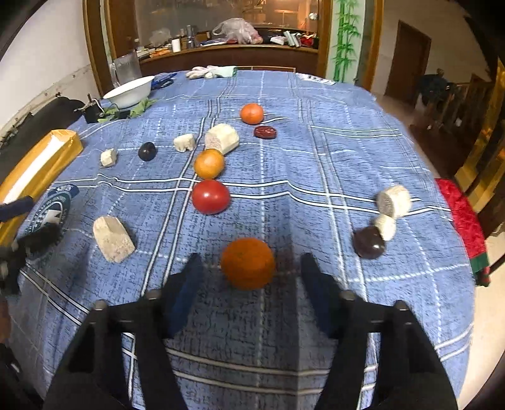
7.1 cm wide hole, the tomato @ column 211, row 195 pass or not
Yes.
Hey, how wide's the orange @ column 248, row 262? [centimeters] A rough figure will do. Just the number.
3
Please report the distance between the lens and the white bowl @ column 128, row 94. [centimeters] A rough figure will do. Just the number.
35
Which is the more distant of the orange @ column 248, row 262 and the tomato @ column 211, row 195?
tomato
